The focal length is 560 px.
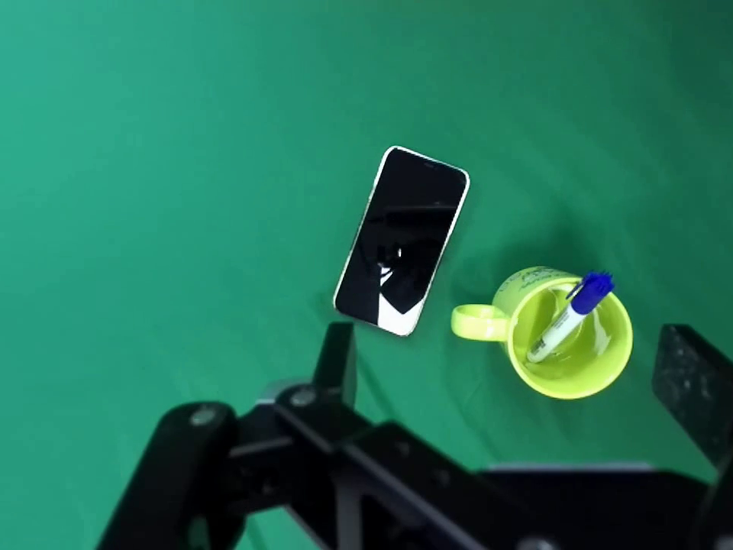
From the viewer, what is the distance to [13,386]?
0.515 metres

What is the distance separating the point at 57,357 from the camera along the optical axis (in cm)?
50.9

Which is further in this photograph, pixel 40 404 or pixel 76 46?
pixel 40 404

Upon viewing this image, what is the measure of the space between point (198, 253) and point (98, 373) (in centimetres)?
14.0

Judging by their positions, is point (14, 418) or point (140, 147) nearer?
point (140, 147)

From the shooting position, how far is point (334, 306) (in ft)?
1.590

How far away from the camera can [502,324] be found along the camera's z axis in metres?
0.397

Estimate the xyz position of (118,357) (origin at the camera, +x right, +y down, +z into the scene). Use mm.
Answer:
(-215, 73, 505)

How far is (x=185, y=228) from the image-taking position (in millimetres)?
488

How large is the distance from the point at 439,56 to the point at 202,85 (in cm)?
19.7

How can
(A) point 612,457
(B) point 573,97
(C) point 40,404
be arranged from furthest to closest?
(C) point 40,404, (A) point 612,457, (B) point 573,97

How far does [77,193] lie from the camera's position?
492 millimetres

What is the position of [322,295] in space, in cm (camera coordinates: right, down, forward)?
(-3.7, 1.8, 48.6)

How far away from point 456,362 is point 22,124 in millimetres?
416

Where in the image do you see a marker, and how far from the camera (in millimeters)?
(567,325), 399 millimeters

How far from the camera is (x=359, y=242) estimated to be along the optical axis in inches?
18.75

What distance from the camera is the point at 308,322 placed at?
489mm

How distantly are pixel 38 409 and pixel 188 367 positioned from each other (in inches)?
5.50
